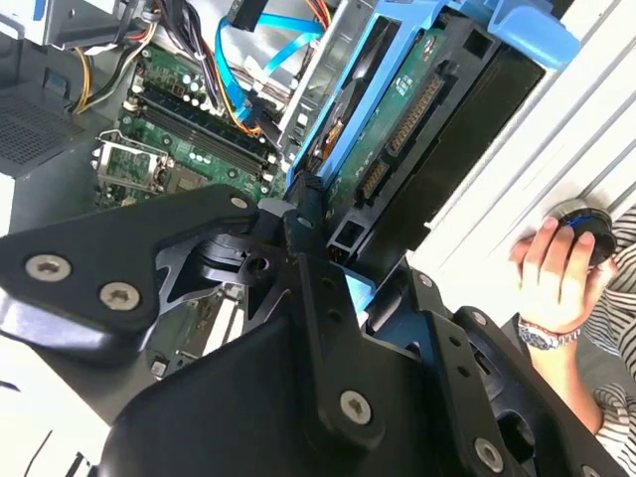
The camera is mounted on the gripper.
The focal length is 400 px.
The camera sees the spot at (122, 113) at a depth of 39.7 cm.
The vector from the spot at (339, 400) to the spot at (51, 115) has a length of 42.1 cm.
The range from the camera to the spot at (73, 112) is 38.8 cm.
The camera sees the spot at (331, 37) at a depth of 23.5 cm.
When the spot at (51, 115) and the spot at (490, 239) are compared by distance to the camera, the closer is the spot at (51, 115).
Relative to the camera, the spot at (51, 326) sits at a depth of 6.0 cm.
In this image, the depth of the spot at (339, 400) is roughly 6.4 cm.
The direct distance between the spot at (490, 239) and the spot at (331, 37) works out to 33.6 cm.
